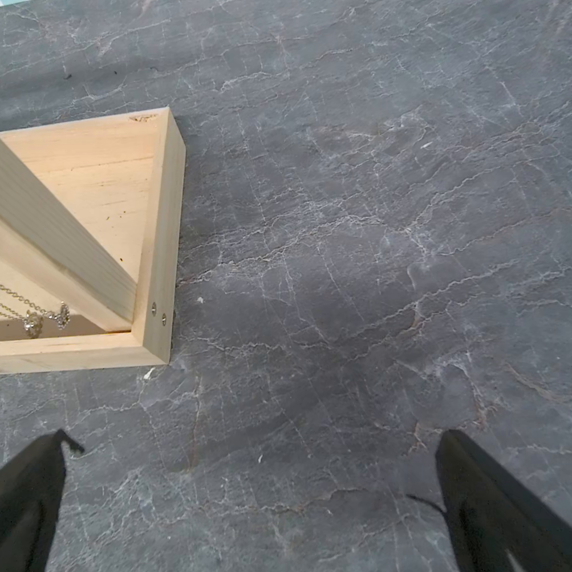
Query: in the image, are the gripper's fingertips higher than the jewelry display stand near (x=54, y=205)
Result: no
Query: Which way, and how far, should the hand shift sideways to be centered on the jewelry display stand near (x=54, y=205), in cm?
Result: left by 7.0 cm
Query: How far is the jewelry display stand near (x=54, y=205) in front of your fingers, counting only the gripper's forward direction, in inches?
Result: around 2.5 in
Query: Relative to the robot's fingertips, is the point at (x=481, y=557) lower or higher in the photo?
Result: lower
